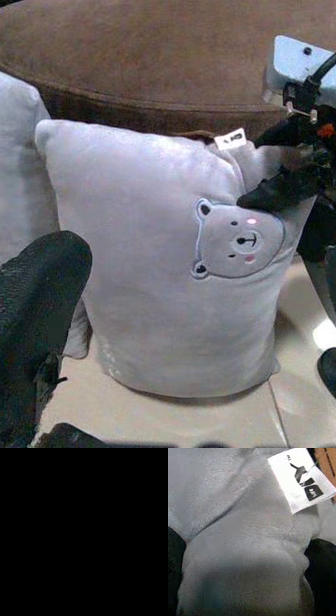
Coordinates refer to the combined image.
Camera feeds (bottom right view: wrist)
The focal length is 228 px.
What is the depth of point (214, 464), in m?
0.088
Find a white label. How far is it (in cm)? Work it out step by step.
Position in the image: (303, 477)
Endpoints: (290, 449), (315, 503)
Size in pixels = sqrt((315 - 290)**2 + (503 - 449)**2) = 60 px
Physical size ~ 2.4 cm
Depth = focal length * physical size / size in pixels = 228 * 2.4 / 60 = 9.1 cm
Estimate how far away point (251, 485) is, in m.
0.085
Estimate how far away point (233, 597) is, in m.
0.064
